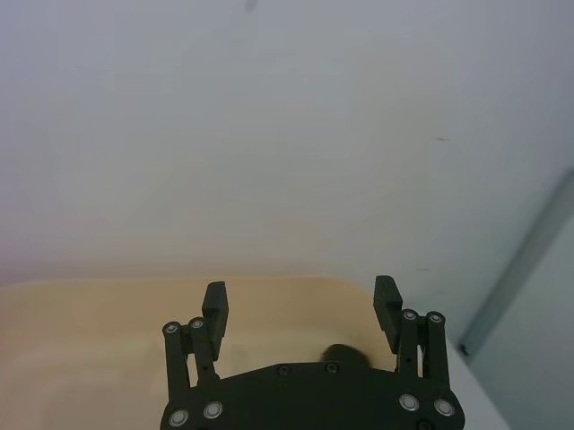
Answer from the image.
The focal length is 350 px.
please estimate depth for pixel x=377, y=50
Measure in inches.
It's 10.9 inches away.
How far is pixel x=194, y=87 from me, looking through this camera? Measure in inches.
Somewhere near 11.1 inches.
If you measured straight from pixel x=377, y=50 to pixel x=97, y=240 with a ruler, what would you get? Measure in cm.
It comes to 31.2 centimetres.
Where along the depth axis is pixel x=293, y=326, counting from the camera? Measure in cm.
Depth: 38.9 centimetres.
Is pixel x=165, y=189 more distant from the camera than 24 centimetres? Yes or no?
yes
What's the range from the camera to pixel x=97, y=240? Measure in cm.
Close to 35.0 centimetres.
